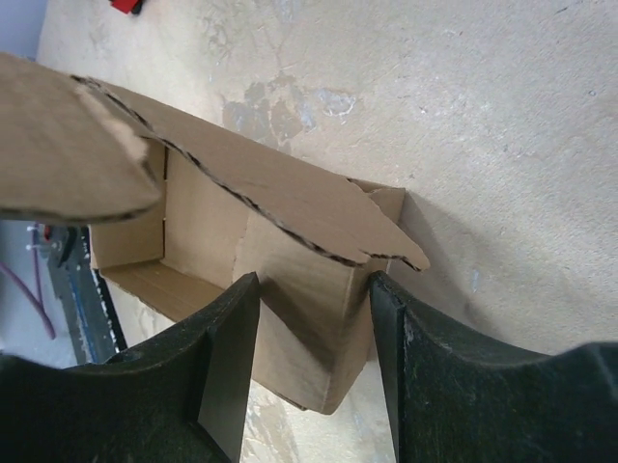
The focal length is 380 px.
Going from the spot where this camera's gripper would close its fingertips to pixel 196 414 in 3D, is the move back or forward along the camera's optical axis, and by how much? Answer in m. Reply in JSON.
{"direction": "back", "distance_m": 0.078}

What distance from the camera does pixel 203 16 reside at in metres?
0.286

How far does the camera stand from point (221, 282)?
9.89 inches

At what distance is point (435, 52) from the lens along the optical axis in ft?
0.545

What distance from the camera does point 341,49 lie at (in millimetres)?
201

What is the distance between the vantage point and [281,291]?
14.8cm

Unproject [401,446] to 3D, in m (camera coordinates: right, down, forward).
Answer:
(0.022, 0.054, 0.097)

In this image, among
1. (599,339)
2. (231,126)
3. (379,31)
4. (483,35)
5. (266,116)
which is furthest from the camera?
(231,126)

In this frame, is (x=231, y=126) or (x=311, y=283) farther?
(x=231, y=126)

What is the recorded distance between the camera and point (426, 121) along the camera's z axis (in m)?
0.170

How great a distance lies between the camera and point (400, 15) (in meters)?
0.177

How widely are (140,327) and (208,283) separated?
15.5 cm

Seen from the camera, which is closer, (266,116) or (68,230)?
(266,116)

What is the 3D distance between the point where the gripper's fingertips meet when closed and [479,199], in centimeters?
7.5

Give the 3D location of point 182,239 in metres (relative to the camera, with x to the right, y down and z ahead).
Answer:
(-0.095, 0.002, 0.268)

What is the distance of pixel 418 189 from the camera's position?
173mm

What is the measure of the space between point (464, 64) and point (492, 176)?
4.9cm

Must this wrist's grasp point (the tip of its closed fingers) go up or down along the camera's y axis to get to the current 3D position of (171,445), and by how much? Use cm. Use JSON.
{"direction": "down", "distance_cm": 2.1}

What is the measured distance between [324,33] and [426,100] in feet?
0.255

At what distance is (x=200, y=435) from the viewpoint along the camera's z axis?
0.247 ft

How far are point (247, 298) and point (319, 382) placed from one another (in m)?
0.048

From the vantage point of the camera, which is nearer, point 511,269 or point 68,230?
point 511,269

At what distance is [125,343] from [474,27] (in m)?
0.408

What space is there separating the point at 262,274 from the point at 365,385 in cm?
8.8

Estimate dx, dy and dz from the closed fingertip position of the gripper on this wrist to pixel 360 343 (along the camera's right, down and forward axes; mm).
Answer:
(20, 29, 10)

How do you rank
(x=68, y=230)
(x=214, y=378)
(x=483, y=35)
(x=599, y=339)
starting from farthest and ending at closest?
(x=68, y=230) > (x=483, y=35) > (x=599, y=339) > (x=214, y=378)

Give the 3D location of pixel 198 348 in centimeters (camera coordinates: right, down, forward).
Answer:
(-2.4, 2.3, 7.8)
